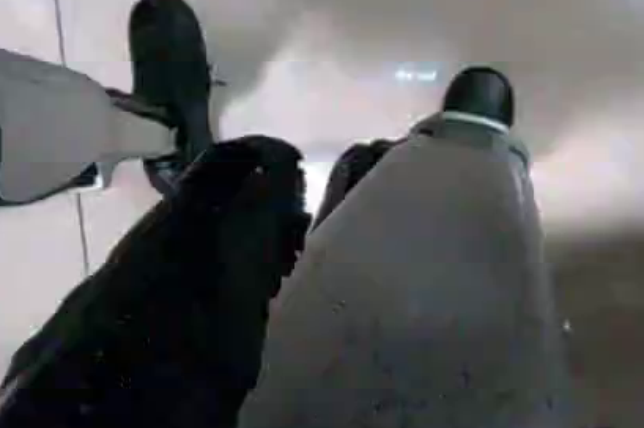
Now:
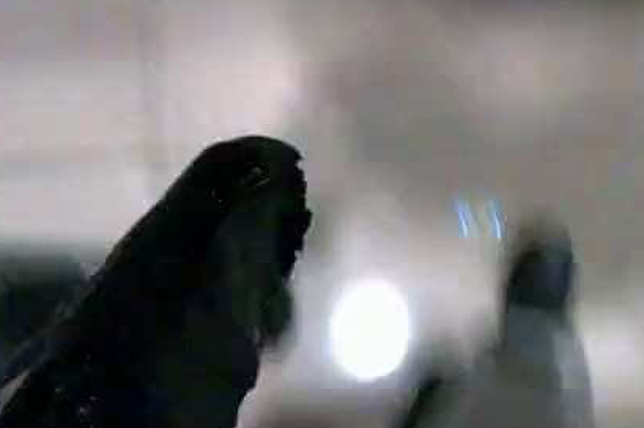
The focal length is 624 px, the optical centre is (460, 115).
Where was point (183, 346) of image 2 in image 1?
on the gripper
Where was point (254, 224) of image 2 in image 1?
on the gripper
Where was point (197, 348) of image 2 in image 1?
on the gripper
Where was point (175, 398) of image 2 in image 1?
on the gripper
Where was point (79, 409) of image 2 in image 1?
on the gripper
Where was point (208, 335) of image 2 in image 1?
on the gripper
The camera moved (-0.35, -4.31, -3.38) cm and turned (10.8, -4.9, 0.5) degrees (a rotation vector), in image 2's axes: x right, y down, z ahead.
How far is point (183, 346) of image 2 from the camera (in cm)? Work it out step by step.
Match in image 1: it moves with the camera, so can't triangulate
Estimated depth ≈ 6.4 cm
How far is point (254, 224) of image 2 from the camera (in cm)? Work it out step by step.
Match in image 1: it moves with the camera, so can't triangulate
Estimated depth ≈ 7.9 cm
